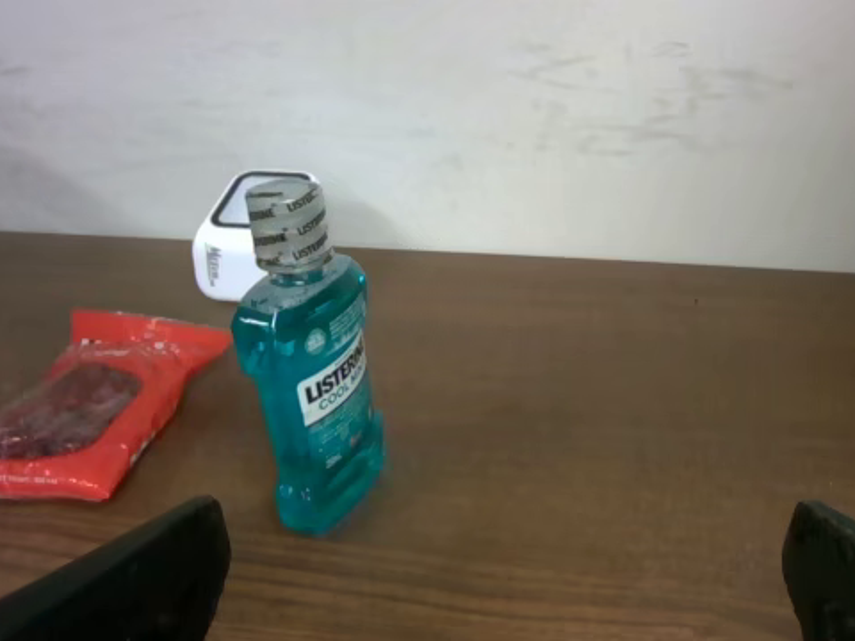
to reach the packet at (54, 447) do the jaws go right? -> no
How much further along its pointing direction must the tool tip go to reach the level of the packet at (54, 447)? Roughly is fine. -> 18 centimeters
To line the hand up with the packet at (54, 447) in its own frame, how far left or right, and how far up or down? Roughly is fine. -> 24 centimeters left; 12 centimeters down
